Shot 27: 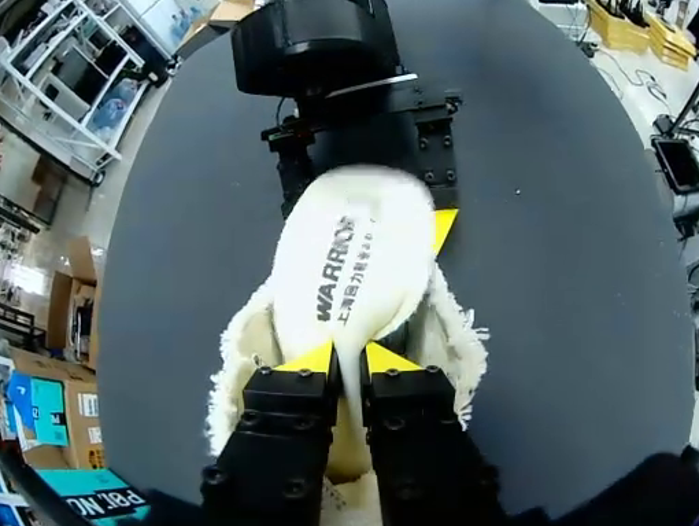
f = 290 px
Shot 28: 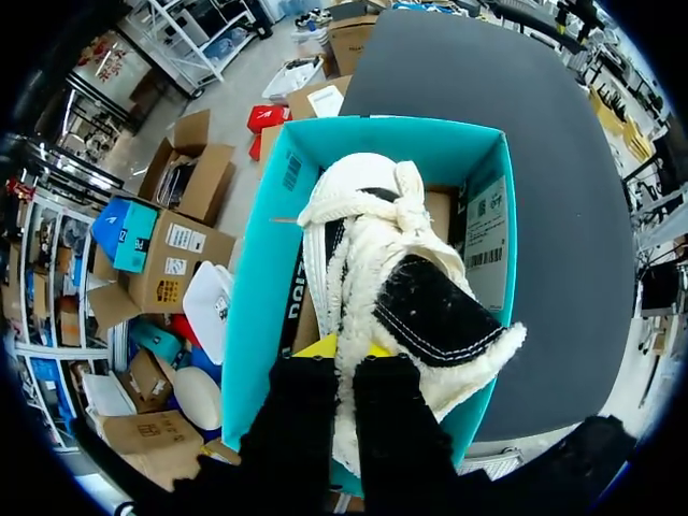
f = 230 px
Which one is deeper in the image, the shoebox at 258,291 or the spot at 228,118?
The spot at 228,118
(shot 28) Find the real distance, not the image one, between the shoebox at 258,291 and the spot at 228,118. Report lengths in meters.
2.061 m
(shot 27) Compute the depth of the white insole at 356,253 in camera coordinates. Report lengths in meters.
0.113 m
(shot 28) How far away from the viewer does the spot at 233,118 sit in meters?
1.537 m
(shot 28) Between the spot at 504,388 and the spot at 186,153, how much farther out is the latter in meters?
1.001 m
